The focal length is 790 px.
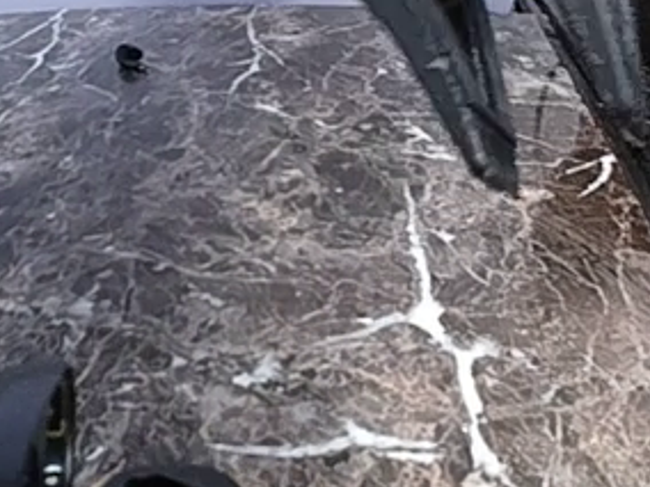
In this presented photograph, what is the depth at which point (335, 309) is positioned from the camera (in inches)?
11.72

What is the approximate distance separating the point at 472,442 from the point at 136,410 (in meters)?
0.110

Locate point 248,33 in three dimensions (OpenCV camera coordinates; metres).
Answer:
(-0.054, -0.158, 0.576)

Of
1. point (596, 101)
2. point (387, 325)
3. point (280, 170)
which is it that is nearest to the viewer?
point (387, 325)

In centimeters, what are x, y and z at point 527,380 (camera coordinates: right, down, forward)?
(7.1, 4.6, 26.6)

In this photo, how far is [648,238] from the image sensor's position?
1.132ft

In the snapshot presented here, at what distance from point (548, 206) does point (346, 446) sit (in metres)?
0.180

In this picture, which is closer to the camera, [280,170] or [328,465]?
[328,465]

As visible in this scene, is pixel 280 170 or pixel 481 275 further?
pixel 280 170

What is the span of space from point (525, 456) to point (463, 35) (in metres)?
0.135

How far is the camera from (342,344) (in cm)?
28.2

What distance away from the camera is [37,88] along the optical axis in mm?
493

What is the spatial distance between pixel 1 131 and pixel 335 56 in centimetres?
23.1

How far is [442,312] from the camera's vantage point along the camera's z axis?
298 mm

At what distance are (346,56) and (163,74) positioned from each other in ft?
0.415

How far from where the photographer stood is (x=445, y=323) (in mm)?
292

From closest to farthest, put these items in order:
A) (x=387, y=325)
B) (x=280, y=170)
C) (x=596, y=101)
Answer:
(x=387, y=325), (x=280, y=170), (x=596, y=101)

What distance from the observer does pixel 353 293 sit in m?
0.307

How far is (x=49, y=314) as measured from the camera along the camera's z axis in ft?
0.952

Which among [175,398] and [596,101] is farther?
[596,101]

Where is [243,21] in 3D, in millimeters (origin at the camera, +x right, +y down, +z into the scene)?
(-60, -175, 603)

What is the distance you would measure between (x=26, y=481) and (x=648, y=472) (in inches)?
8.39

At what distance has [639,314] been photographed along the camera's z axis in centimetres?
29.9
